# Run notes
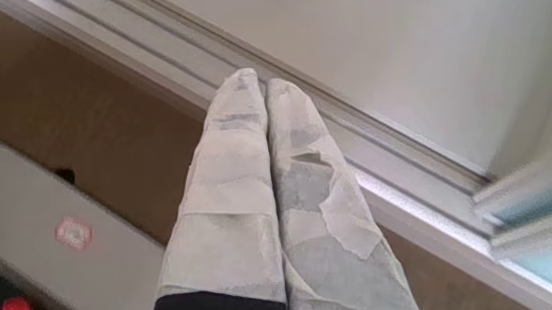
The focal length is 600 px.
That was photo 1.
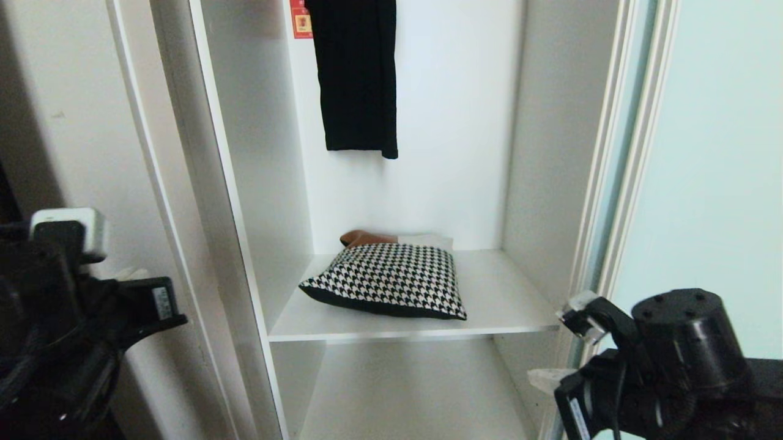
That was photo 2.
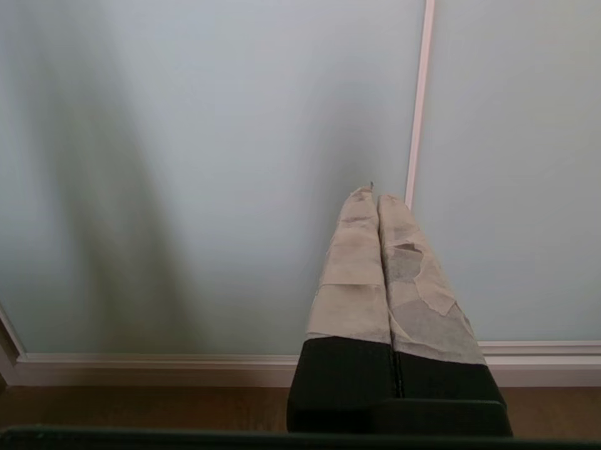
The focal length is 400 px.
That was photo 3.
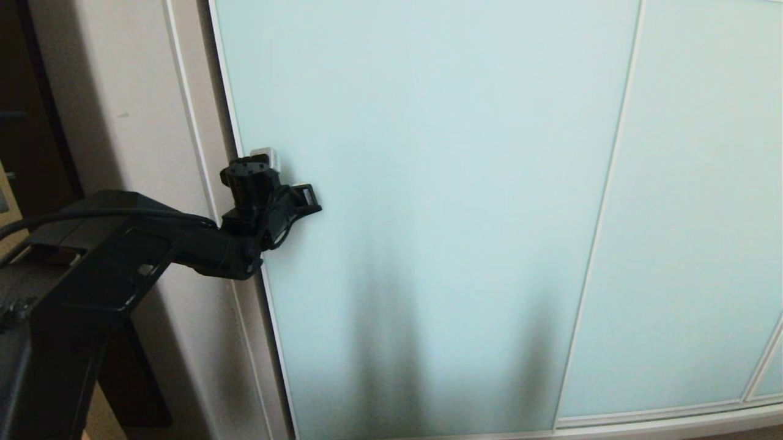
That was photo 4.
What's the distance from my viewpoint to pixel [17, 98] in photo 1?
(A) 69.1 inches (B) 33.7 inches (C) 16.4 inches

B

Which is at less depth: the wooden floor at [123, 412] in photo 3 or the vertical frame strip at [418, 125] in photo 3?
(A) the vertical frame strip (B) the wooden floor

A

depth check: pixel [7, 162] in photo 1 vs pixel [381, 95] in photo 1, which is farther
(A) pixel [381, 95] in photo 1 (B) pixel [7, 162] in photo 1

A

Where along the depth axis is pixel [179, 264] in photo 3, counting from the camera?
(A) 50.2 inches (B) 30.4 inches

B

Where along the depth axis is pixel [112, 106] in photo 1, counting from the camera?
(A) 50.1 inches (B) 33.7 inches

B

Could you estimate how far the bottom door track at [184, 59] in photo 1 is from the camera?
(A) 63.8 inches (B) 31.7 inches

B

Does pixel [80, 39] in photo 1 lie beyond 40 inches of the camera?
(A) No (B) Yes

A

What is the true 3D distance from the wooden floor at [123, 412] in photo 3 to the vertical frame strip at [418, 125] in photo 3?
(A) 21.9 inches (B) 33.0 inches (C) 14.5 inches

B

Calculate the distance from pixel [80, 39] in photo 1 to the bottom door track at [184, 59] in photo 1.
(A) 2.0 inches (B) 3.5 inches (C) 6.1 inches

C

